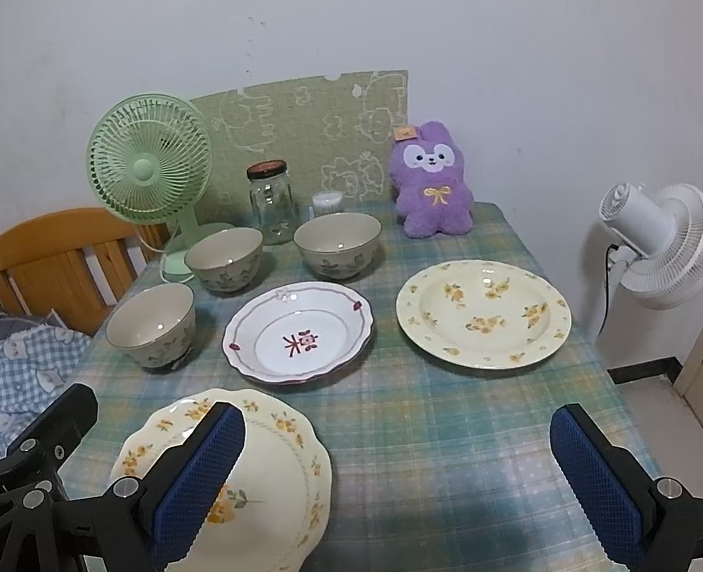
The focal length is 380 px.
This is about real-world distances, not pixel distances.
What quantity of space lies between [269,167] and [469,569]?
62.2cm

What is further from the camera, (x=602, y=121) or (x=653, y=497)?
(x=602, y=121)

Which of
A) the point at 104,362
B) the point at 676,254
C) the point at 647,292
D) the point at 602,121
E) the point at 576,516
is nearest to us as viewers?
the point at 576,516

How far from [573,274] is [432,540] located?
829mm

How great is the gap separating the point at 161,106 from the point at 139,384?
1.258ft

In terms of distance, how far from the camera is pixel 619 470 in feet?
0.210

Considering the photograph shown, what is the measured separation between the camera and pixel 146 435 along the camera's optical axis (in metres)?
0.313

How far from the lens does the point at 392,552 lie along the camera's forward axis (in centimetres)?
23.4

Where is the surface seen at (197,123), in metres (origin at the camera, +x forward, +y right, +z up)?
(0.498, -0.236, 0.242)

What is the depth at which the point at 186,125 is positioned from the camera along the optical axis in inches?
19.27

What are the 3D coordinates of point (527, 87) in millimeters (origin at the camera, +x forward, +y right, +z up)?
(616, 335, 399)

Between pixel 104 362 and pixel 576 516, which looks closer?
pixel 576 516

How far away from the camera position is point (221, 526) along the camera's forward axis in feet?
0.844

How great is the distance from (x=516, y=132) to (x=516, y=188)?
12.5 cm

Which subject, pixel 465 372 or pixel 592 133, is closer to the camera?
pixel 465 372

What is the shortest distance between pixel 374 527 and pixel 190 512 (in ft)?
0.761

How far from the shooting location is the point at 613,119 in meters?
0.624

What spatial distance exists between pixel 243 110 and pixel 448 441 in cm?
67.7

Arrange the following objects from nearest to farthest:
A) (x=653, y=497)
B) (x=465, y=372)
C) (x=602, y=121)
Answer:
(x=653, y=497), (x=465, y=372), (x=602, y=121)

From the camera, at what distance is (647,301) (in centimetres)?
58.7

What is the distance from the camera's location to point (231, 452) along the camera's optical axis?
101 mm

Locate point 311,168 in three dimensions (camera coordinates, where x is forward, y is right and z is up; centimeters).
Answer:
(73.8, -8.4, 23.6)

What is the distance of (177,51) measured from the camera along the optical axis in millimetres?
594
